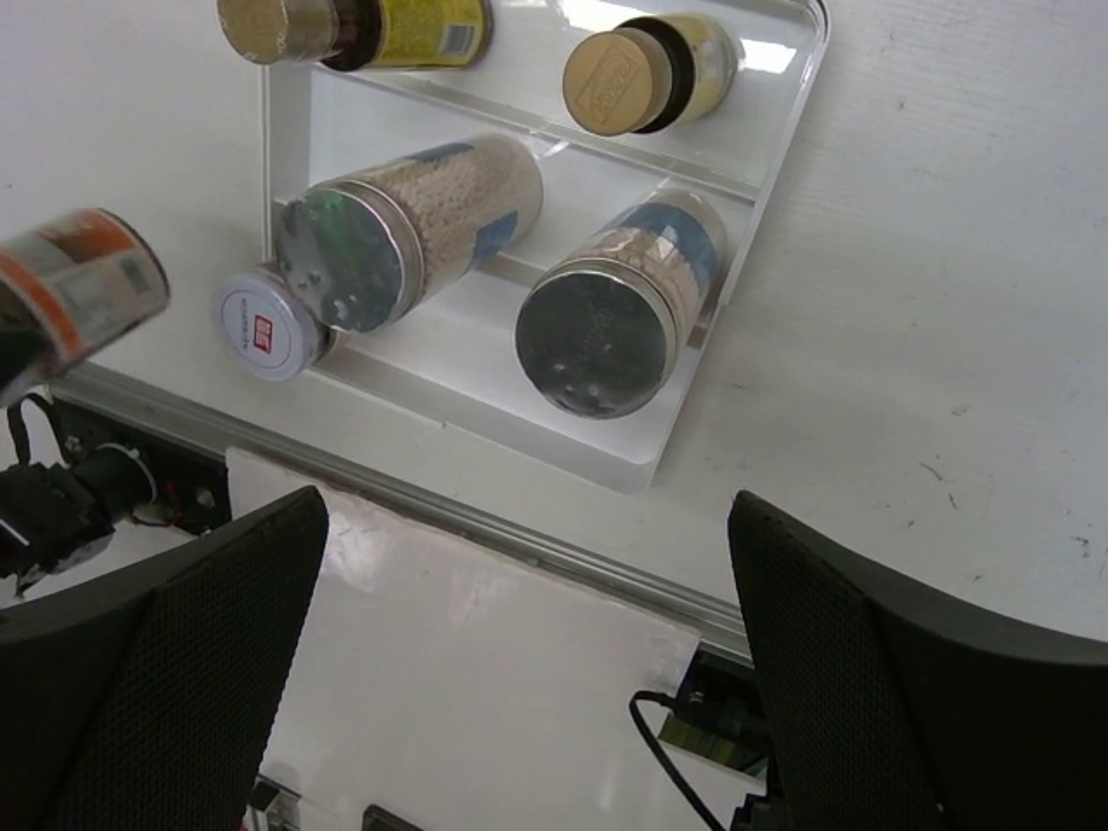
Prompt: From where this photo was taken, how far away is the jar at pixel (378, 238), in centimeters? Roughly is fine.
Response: 25cm

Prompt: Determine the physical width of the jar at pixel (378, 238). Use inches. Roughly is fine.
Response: 2in

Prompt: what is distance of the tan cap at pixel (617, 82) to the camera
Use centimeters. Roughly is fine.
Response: 19cm

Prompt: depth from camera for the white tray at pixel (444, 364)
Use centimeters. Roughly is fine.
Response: 45cm

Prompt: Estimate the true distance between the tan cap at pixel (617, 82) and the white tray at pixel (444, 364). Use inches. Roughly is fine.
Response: 11in

